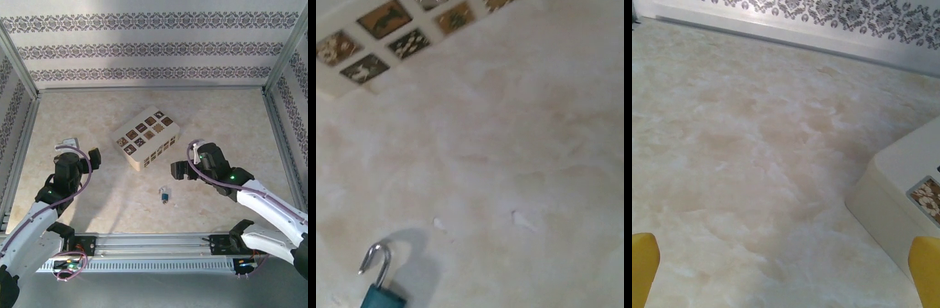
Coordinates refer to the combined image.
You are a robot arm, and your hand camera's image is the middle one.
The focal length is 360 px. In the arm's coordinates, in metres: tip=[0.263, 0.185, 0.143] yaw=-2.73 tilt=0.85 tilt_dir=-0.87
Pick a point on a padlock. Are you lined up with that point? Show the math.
Padlock: at (381, 295)
Where the gripper would land if it went straight down: (527, 236)
Error right in the image ≈ -0.087 m
Error up in the image ≈ -0.033 m
Image right, in the arm's axes = (cos(yaw), sin(yaw)) = (cos(-2.73), sin(-2.73)) = (-0.916, -0.400)
Image up, in the arm's axes = (-sin(yaw), cos(yaw)) = (0.400, -0.916)
Move = error right × image right + error up × image up = -0.087 × (-0.916, -0.400) + (-0.033) × (0.400, -0.916) = (0.066, 0.065) m
Target = tip + move = (0.263, 0.185) + (0.066, 0.065) = (0.329, 0.250) m
Length of the move = √(0.066² + 0.065²) = 0.093 m
Lined up (within 0.02 m)? 0.093 ≥ 0.02, so no
